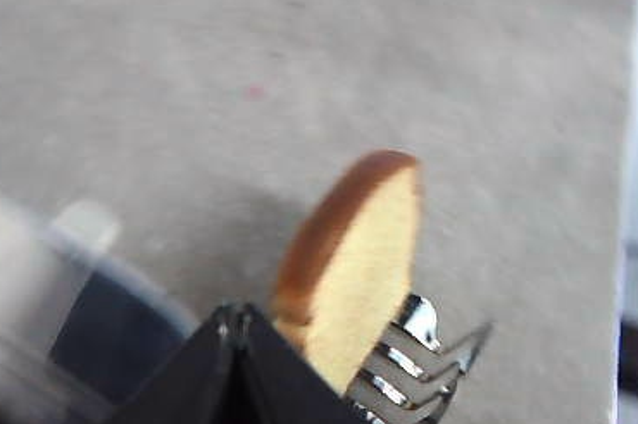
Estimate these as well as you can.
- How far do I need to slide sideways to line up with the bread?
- 4.7 cm right
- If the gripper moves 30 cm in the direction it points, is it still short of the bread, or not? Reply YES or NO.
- NO
